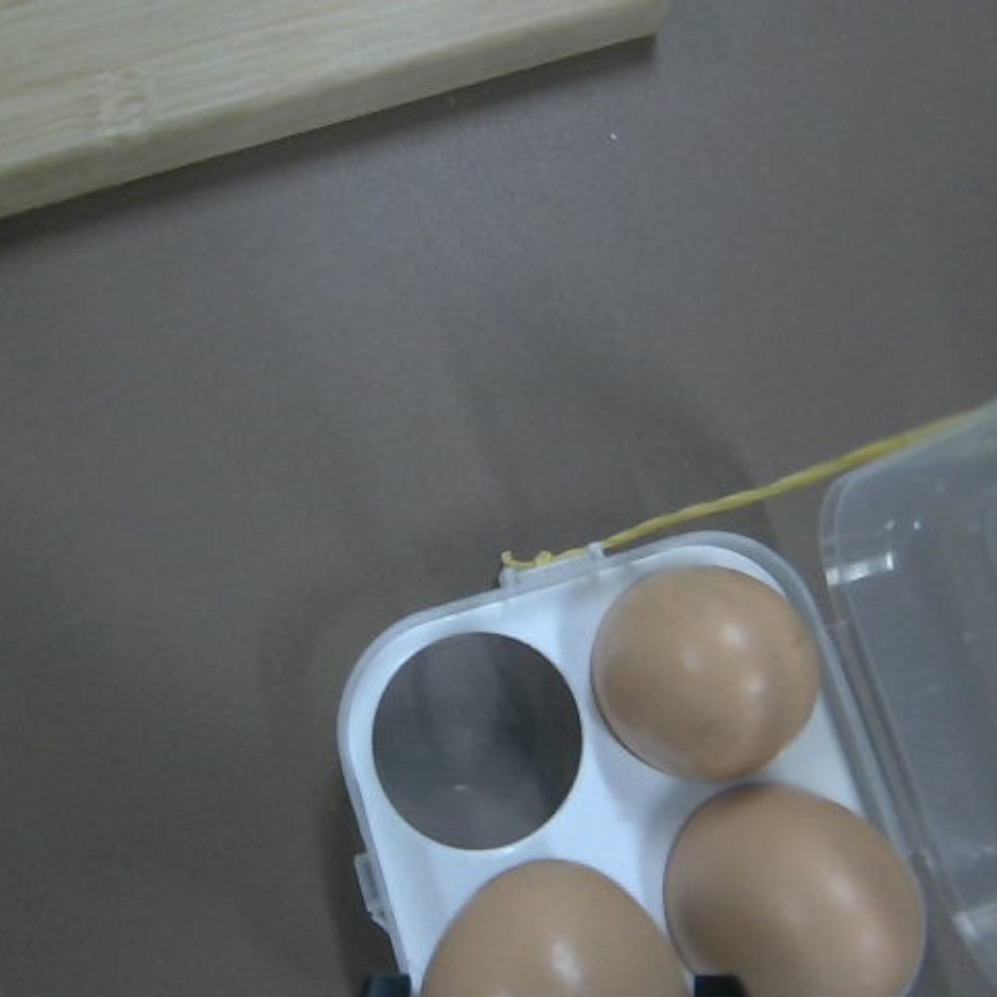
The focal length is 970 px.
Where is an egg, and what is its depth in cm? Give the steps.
Pixel: (790, 898)
Edges: (665, 891), (917, 891)
Size in pixels = 917 - 665 = 252 px
Actual size: about 4.5 cm
Depth = focal length * actual size / size in pixels = 970 * 4.5 / 252 = 17.3 cm
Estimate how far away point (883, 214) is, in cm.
26.6
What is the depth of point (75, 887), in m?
0.204
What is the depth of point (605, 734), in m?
0.196
